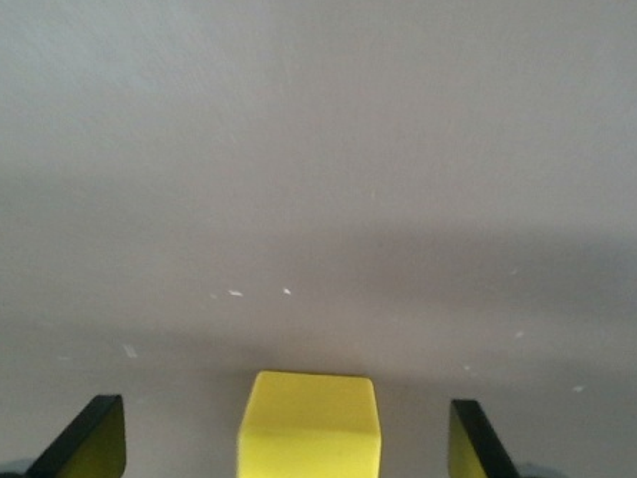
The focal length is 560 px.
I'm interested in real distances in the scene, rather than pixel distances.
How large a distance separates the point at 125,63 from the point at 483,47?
0.467 ft

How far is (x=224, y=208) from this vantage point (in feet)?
0.75

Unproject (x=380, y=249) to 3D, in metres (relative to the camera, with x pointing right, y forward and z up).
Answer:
(0.026, 0.230, -0.004)

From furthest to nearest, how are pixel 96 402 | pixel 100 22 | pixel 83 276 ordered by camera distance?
pixel 83 276
pixel 100 22
pixel 96 402

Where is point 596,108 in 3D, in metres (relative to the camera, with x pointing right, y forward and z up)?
(0.110, 0.214, 0.052)

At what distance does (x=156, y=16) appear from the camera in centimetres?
21.6

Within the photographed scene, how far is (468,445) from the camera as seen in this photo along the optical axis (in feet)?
0.42

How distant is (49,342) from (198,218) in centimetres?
8.8

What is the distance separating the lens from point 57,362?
0.810 feet

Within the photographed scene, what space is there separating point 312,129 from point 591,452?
0.18 metres

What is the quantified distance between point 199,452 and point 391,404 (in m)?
0.09

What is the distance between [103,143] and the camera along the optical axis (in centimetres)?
22.7

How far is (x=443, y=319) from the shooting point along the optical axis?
9.22 inches

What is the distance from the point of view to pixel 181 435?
25.1cm

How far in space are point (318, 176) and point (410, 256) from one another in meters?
0.05

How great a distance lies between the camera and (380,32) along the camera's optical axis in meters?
0.21

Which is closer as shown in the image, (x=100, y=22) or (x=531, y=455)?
(x=100, y=22)

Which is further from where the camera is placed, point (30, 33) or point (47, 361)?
point (47, 361)

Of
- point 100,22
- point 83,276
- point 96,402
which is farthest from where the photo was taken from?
point 83,276

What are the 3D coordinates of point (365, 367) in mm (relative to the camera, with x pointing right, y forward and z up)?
(20, 240, -55)

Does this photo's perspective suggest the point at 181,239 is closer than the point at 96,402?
No

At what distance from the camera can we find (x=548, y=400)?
238 millimetres

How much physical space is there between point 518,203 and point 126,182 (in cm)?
16.1
